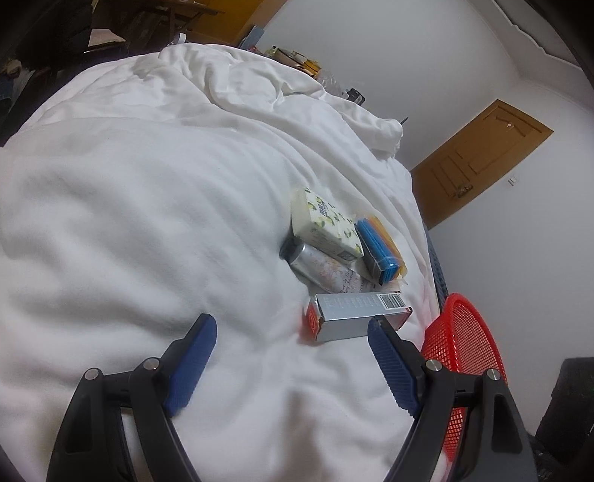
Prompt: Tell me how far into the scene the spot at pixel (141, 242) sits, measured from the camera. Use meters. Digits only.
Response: 0.088

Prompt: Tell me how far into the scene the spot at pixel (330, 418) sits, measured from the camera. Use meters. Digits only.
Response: 0.124

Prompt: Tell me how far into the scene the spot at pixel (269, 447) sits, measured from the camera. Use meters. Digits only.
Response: 0.090

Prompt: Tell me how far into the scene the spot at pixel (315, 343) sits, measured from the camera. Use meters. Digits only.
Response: 0.166

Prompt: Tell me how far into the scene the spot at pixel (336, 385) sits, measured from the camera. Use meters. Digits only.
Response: 0.146

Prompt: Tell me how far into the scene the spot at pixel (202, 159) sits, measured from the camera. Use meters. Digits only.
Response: 0.136

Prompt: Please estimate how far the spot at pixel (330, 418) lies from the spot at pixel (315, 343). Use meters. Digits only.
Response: 0.061

